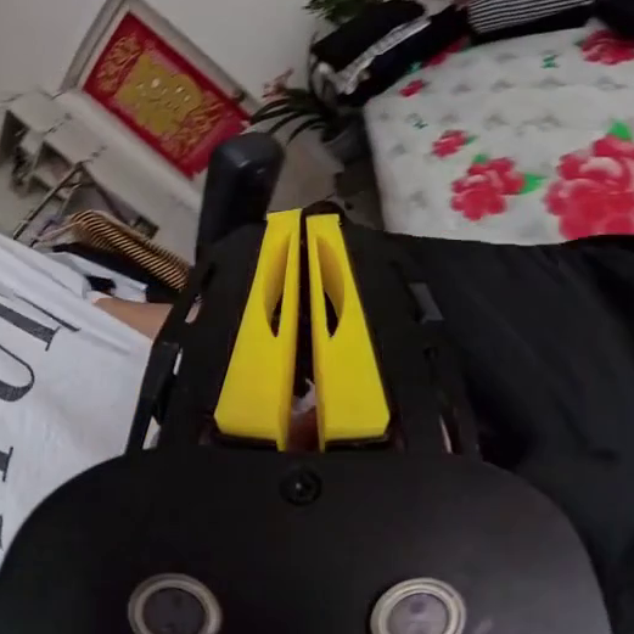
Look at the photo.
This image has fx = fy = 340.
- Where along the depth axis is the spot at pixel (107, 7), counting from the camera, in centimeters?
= 94.1
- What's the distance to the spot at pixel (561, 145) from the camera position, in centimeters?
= 38.3
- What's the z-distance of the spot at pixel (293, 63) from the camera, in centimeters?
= 121.0
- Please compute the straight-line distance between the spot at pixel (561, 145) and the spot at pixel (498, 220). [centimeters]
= 15.7
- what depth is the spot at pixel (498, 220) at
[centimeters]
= 42.4
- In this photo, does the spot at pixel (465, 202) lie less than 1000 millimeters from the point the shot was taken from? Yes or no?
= Yes.
